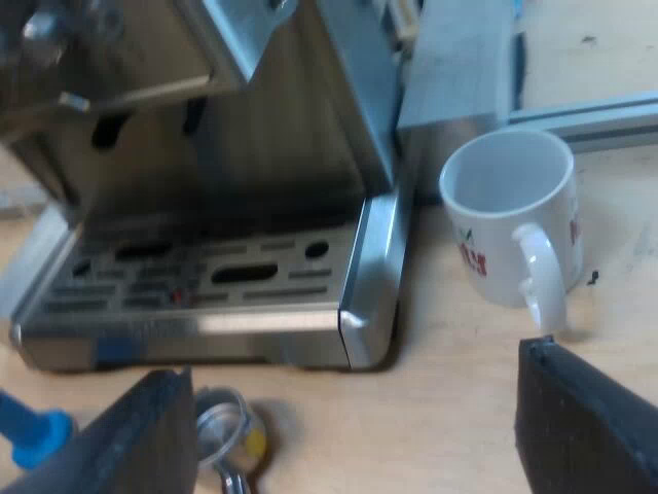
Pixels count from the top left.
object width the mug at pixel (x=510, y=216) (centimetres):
7.8
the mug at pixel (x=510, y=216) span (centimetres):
12.0
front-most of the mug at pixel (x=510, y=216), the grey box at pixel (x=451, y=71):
mug
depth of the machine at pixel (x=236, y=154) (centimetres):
48.1
